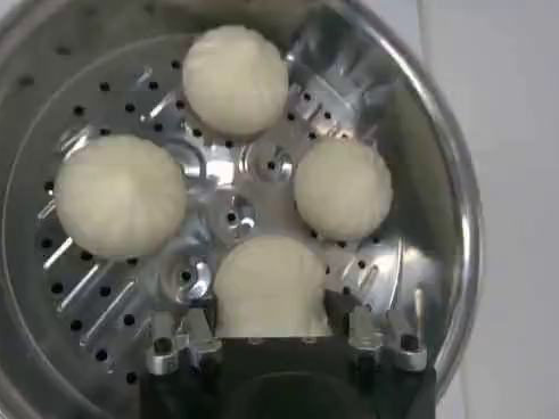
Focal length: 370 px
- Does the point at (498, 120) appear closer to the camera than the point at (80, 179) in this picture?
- Nope.
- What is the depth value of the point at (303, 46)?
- About 27.9 centimetres.
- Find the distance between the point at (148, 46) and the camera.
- About 26.2 centimetres.
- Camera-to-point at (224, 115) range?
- About 24.5 centimetres.
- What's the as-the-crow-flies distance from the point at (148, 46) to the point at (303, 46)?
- About 11.3 centimetres.
